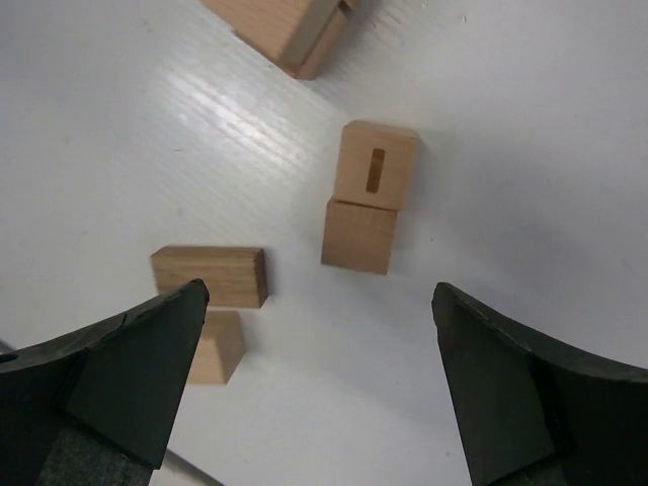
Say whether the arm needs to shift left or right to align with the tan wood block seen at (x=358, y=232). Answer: right
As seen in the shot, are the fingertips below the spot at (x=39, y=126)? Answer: yes
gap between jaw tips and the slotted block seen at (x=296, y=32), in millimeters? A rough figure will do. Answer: 87 mm
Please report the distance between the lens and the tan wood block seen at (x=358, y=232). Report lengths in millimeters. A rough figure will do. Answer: 170 mm
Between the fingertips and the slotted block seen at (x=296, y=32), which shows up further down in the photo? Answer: the fingertips
